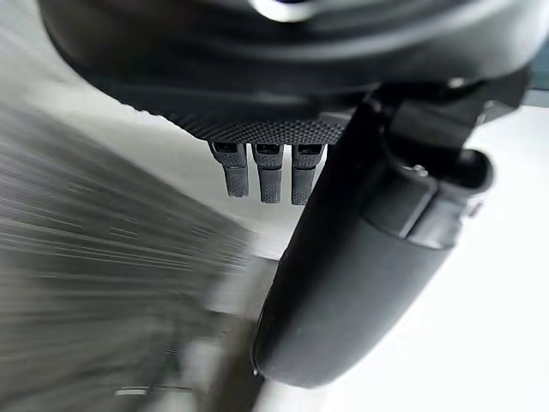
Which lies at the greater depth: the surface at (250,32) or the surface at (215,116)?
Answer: The surface at (215,116).
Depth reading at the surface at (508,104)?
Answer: 1.7 inches.
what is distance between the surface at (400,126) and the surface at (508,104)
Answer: 0.8 inches.
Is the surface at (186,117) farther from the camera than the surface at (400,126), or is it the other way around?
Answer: The surface at (186,117).
